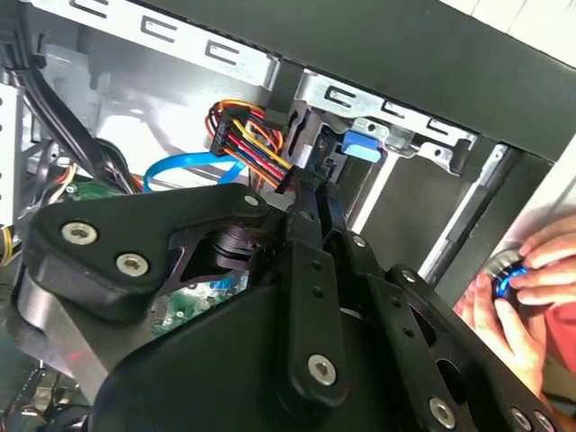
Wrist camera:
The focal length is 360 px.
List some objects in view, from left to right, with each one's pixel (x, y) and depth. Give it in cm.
- black cable bundle: [105, 164]; 20.6 cm
- green circuit board: [171, 311]; 36.9 cm
- blue flat cable: [202, 158]; 19.6 cm
- blue flat cable: [236, 169]; 25.0 cm
- multicolored wire bundle: [258, 147]; 16.2 cm
- blue plastic latch: [355, 144]; 15.7 cm

